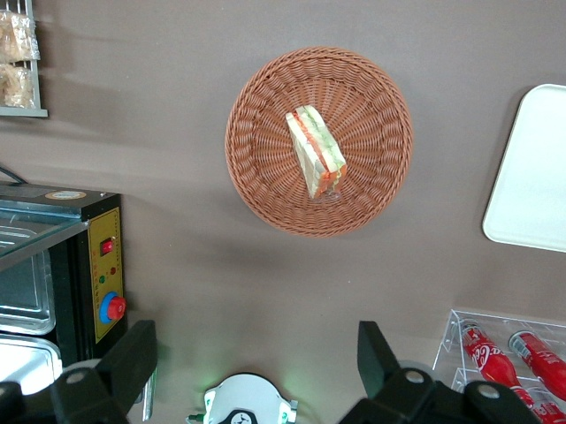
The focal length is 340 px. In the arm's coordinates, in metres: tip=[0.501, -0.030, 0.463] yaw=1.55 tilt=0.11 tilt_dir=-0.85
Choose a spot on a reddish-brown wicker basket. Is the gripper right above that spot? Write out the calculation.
Reddish-brown wicker basket: at (266, 177)
Spot straight below the gripper: (298, 185)
Error right in the picture ≈ -0.054 m
Error up in the picture ≈ 0.013 m
Picture right, in the arm's axes = (cos(yaw), sin(yaw)) = (cos(1.55), sin(1.55)) = (0.021, 1.000)
Picture up, in the arm's axes = (-sin(yaw), cos(yaw)) = (-1.000, 0.021)
Move = error right · picture right + error up · picture up = -0.054 · (0.021, 1.000) + 0.013 · (-1.000, 0.021) = (-0.014, -0.054) m
New position = tip + move = (0.501, -0.030) + (-0.014, -0.054) = (0.487, -0.084) m
Distance to move = √((-0.014)² + (-0.054)²) = 0.056 m
Lined up (within 0.02 m)? 0.056 ≥ 0.02, so no
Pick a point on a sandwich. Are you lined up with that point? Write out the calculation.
Sandwich: at (314, 152)
Spot straight below the gripper: (298, 185)
Error right in the picture ≈ 0.027 m
Error up in the picture ≈ 0.062 m
Picture right, in the arm's axes = (cos(yaw), sin(yaw)) = (cos(1.55), sin(1.55)) = (0.021, 1.000)
Picture up, in the arm's axes = (-sin(yaw), cos(yaw)) = (-1.000, 0.021)
Move = error right · picture right + error up · picture up = 0.027 · (0.021, 1.000) + 0.062 · (-1.000, 0.021) = (-0.061, 0.028) m
New position = tip + move = (0.501, -0.030) + (-0.061, 0.028) = (0.440, -0.002) m
Distance to move = √((-0.061)² + 0.028²) = 0.067 m
Lined up (within 0.02 m)? 0.067 ≥ 0.02, so no
